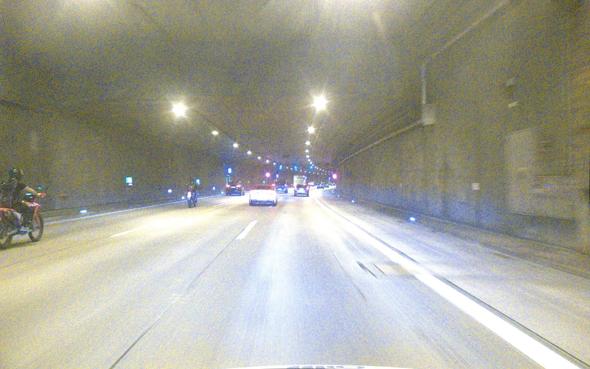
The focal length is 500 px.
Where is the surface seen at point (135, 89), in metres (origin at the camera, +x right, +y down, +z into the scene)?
(-7.05, -3.75, 21.32)

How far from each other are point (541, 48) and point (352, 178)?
39.2 meters

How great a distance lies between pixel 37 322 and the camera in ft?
17.7

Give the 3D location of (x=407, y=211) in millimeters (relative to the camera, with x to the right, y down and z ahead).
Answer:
(5517, 1445, 25387)

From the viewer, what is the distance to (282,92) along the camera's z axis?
70.2 ft

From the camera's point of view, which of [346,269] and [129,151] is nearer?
[346,269]

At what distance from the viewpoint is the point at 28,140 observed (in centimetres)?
1929

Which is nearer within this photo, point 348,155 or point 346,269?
point 346,269

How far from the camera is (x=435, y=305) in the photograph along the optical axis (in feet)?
20.7

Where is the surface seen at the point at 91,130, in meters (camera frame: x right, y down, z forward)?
(-10.68, -2.47, 25.41)

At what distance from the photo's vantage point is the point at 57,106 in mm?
21244

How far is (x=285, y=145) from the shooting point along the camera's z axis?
4969cm

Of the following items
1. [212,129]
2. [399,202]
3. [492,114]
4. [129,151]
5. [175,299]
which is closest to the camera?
[175,299]

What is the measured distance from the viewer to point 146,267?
878 centimetres

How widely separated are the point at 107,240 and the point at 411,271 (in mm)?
8019

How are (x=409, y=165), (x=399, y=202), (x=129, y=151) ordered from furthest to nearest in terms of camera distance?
(x=129, y=151), (x=399, y=202), (x=409, y=165)

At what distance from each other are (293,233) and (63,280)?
27.1 ft

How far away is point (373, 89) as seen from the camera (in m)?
21.4

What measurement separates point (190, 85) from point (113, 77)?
3294mm

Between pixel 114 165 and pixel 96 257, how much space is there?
1991cm

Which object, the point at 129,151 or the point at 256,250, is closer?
the point at 256,250

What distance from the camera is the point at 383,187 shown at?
1275 inches

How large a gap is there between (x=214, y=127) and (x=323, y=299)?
25.9 metres
